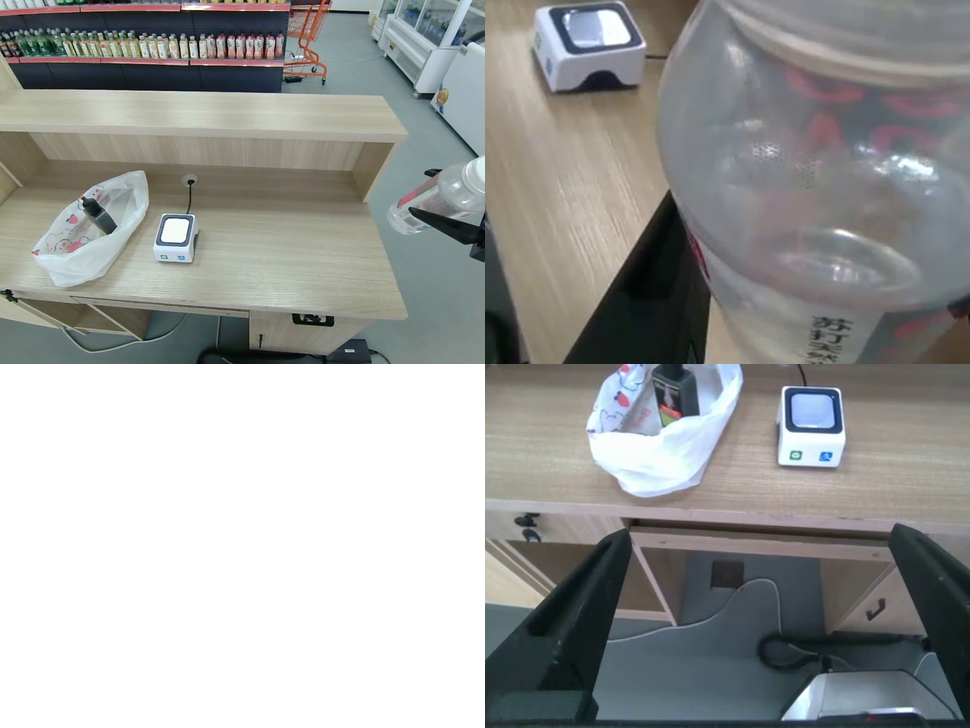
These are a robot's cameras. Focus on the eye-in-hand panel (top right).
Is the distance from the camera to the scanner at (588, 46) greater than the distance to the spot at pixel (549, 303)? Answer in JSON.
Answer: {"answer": true}
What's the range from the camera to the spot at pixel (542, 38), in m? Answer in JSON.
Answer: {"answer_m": 0.564}
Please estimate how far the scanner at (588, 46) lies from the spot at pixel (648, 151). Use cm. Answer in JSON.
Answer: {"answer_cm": 13.7}
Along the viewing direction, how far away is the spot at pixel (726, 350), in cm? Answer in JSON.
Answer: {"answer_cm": 43.3}
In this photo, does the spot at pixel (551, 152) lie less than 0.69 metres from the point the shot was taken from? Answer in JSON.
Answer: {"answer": true}
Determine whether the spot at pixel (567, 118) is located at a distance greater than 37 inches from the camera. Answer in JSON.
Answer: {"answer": false}
